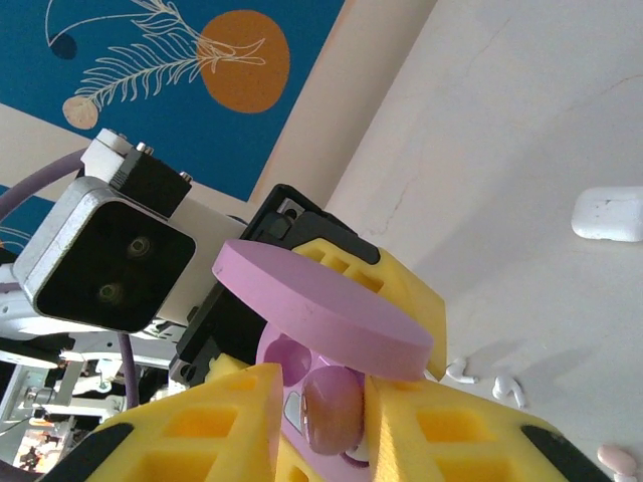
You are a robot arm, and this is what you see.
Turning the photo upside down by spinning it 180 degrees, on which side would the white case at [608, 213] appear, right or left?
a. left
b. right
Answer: a
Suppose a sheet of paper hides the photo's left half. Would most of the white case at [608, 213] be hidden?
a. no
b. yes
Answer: a
